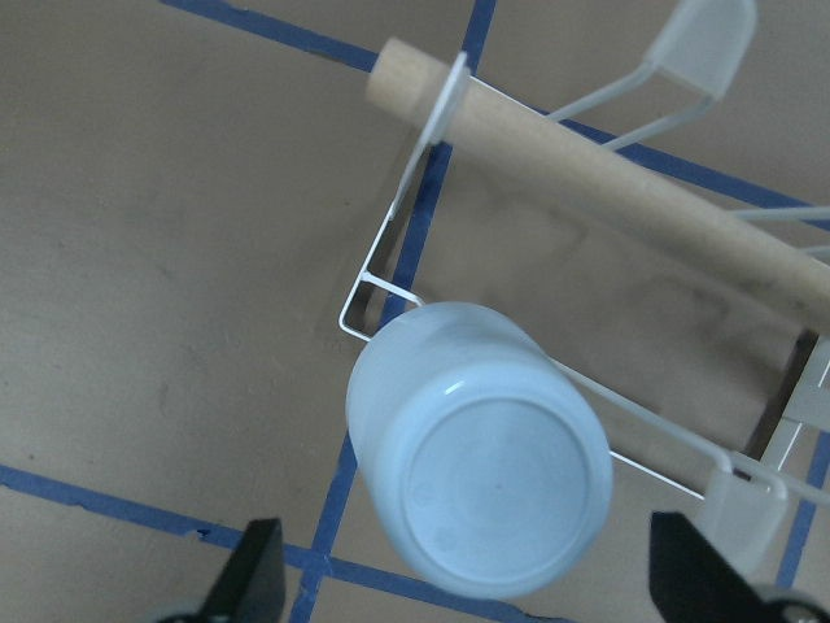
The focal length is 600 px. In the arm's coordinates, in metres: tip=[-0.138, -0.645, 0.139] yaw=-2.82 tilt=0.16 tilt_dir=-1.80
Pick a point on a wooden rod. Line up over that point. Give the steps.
Wooden rod: at (509, 136)
Where the gripper would land: (461, 528)
Gap right in the picture ≈ 0.005 m
Gap up in the picture ≈ 0.090 m
Picture right, in the arm's axes = (cos(yaw), sin(yaw)) = (cos(-2.82), sin(-2.82)) = (-0.949, -0.316)
Picture up, in the arm's axes = (-sin(yaw), cos(yaw)) = (0.316, -0.949)
Move = gap right · picture right + gap up · picture up = 0.005 · (-0.949, -0.316) + 0.090 · (0.316, -0.949) = (0.024, -0.087) m
Target = tip + move = (-0.138, -0.645) + (0.024, -0.087) = (-0.114, -0.732) m
Distance to move = √(0.024² + (-0.087)²) = 0.090 m
Lined up already (within 0.02 m)? 0.090 ≥ 0.02, so no
